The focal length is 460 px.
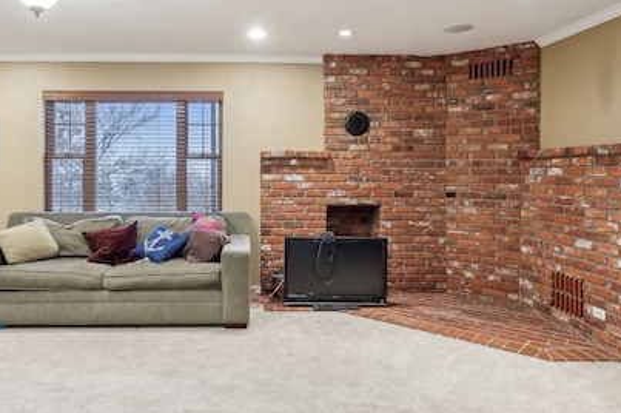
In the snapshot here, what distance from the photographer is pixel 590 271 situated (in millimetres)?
3710

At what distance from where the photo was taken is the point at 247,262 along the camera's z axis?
3.61 meters

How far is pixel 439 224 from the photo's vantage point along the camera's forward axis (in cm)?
493

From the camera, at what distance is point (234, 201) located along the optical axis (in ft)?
15.5

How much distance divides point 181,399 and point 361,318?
1950mm

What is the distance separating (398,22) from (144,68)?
2.55 metres

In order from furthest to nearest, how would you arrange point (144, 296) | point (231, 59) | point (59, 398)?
point (231, 59) > point (144, 296) > point (59, 398)

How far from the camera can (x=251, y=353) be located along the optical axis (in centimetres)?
314

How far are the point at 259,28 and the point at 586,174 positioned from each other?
280cm

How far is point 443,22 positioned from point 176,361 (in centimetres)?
329

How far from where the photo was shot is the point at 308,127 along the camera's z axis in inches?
189

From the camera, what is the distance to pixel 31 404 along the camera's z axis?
2.29 meters

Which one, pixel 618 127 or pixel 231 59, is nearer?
pixel 618 127

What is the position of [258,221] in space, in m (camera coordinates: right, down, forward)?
(-0.57, 0.15, 4.76)

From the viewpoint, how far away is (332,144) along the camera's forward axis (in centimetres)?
477

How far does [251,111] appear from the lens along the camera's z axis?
15.4ft

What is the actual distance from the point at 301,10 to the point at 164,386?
2753 mm

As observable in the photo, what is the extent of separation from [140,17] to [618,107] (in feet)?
12.0

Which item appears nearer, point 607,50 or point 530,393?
point 530,393

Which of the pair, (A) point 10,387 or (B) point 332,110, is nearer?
(A) point 10,387

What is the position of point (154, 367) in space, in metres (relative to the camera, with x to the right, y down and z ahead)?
(-1.00, 1.02, 2.82)

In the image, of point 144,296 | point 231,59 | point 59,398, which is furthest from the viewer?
point 231,59

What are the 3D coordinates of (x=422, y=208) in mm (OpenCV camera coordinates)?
(1136, 17, 4906)
